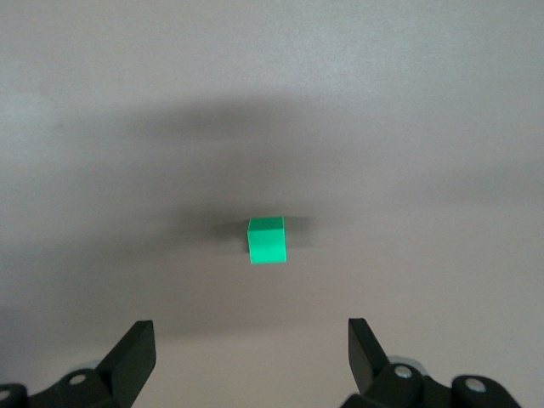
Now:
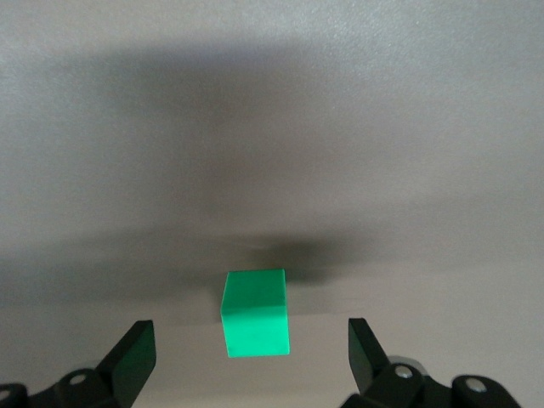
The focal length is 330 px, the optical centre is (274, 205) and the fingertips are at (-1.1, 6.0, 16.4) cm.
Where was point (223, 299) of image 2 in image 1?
[248, 229]
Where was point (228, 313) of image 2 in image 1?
[252, 230]
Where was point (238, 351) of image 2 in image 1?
[256, 259]
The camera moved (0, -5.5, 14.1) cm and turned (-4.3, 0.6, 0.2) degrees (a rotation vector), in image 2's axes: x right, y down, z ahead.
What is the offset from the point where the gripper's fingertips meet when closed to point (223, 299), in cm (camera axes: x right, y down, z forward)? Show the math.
In image 1: (248, 229)
Lens distortion: small
With the camera's turn undone = (248, 229) rotated by (4.3, -0.6, -0.2) degrees = (245, 204)
Shift in y = 204 − 299 = -95 px
Pixels from centre = 204 − 205 = -1 px
Depth = (focal length × move down − pixels from centre × move ahead) ÷ shift = (330 × (-5.5) − (-1) × 14.1) ÷ (-95) = (-1815 − (-14.1)) ÷ (-95) = -1800.9 ÷ (-95) = 19.0 cm
Right of the camera = (x − centre x) × depth ÷ focal length = (223 − 274) × 19.0 ÷ 330 = -2.9 cm
Down from the camera = (y − centre y) × depth ÷ focal length = (299 − 205) × 19.0 ÷ 330 = 5.4 cm
From the fingertips = (right, down, depth) − fingertips = (-2.9, 5.4, 19.0) − (-1.1, 6.0, 16.4) = (-1.8, -0.6, 2.6) cm
Between the fingers? no
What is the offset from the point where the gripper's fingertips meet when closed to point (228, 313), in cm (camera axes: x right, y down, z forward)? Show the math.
In image 1: (252, 230)
Lens distortion: small
With the camera's turn undone = (252, 230) rotated by (4.3, -0.6, -0.2) degrees = (249, 205)
Shift in y = 205 − 313 = -108 px
Pixels from centre = 205 − 205 = 0 px
Depth = (focal length × move down − pixels from centre × move ahead) ÷ shift = (330 × (-5.5) − 0 × 14.1) ÷ (-108) = (-1815 − 0) ÷ (-108) = -1815 ÷ (-108) = 16.8 cm
Right of the camera = (x − centre x) × depth ÷ focal length = (228 − 274) × 16.8 ÷ 330 = -2.3 cm
Down from the camera = (y − centre y) × depth ÷ focal length = (313 − 205) × 16.8 ÷ 330 = 5.5 cm
From the fingertips = (right, down, depth) − fingertips = (-2.3, 5.5, 16.8) − (-1.1, 6.0, 16.4) = (-1.2, -0.5, 0.4) cm
Between the fingers? maybe
